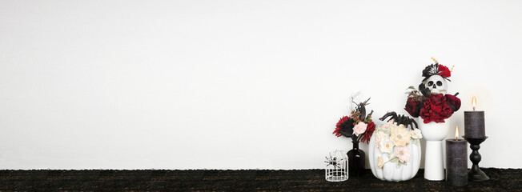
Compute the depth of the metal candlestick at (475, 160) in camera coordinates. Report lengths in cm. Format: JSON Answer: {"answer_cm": 135.7}
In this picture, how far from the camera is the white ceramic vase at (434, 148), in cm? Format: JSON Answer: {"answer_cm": 133.8}
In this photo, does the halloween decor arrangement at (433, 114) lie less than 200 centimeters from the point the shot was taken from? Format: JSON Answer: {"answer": true}
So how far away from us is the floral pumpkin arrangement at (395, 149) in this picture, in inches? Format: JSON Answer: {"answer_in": 50.5}
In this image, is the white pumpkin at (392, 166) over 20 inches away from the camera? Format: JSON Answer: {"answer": true}
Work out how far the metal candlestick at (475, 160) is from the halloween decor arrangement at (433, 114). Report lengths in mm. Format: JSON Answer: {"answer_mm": 253}
